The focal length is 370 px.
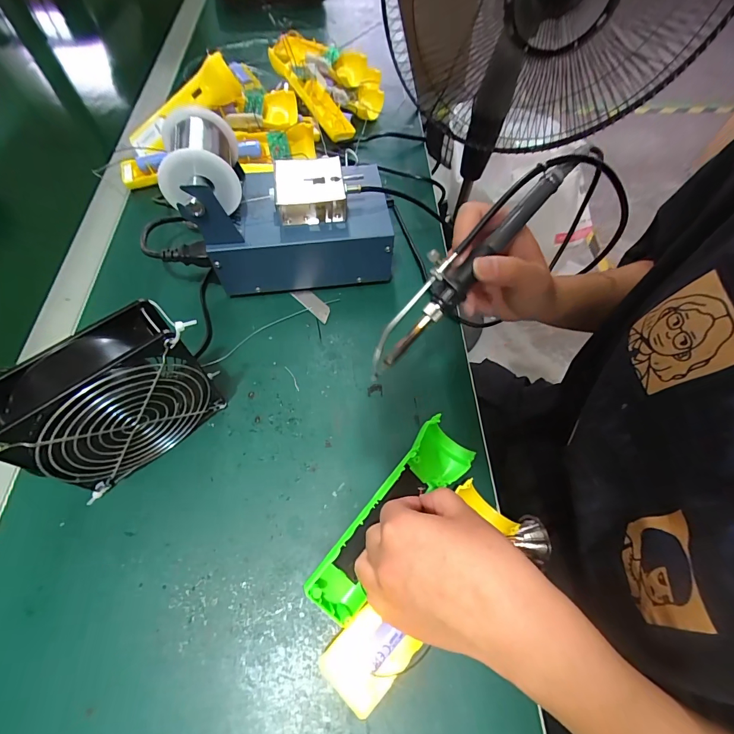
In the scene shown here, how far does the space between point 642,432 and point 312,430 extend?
0.819ft

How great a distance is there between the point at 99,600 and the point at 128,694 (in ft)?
0.21

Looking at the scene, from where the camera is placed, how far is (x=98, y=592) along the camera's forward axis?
0.27 meters

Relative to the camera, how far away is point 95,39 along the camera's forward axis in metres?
0.99

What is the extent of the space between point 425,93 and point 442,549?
611 millimetres

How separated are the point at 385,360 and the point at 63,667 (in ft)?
0.99

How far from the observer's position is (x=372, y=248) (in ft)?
1.22

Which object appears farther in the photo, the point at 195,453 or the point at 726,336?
the point at 195,453

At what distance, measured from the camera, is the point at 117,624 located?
0.27 meters

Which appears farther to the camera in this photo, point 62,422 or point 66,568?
point 66,568

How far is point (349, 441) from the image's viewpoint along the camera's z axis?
0.34 meters

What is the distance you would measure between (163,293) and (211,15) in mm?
692

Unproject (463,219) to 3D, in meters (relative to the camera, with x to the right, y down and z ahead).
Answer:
(0.067, -0.103, 0.259)

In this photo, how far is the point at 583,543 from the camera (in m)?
0.29

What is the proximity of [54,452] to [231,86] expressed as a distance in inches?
17.77

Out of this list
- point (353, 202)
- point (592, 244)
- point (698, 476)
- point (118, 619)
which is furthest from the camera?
point (592, 244)

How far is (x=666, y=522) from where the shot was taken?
21.7 centimetres

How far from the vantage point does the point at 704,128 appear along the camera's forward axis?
1.43 meters

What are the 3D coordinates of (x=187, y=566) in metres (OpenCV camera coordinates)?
(-0.137, 0.152, 0.284)

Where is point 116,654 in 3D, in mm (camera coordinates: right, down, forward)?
(-173, 199, 258)

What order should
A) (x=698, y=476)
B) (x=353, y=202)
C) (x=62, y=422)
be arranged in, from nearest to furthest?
(x=698, y=476) < (x=62, y=422) < (x=353, y=202)

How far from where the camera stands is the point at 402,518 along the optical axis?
0.23m

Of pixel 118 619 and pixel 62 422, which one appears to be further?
pixel 118 619
